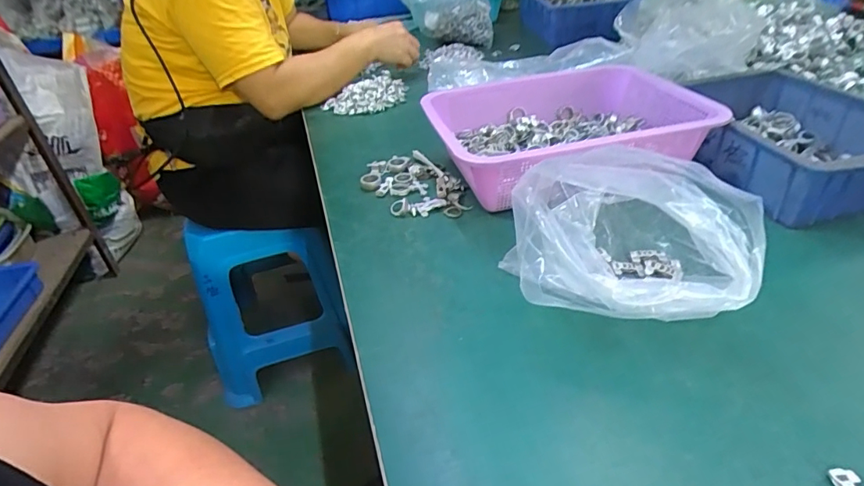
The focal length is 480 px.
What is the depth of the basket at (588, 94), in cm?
58.7
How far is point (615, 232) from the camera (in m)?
0.33
